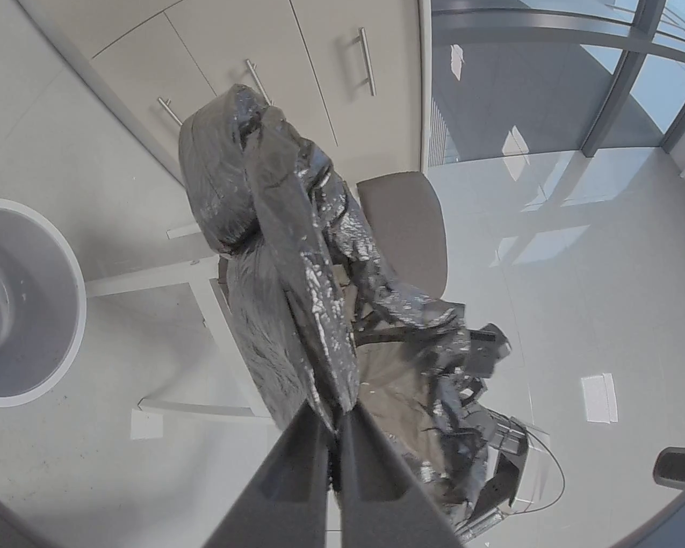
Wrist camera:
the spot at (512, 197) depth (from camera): 1335 millimeters
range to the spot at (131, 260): 613 millimeters
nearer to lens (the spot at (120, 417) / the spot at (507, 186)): the spot at (120, 417)
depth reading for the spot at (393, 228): 677 millimeters
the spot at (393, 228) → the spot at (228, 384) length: 827 millimeters
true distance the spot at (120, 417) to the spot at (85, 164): 604 millimeters
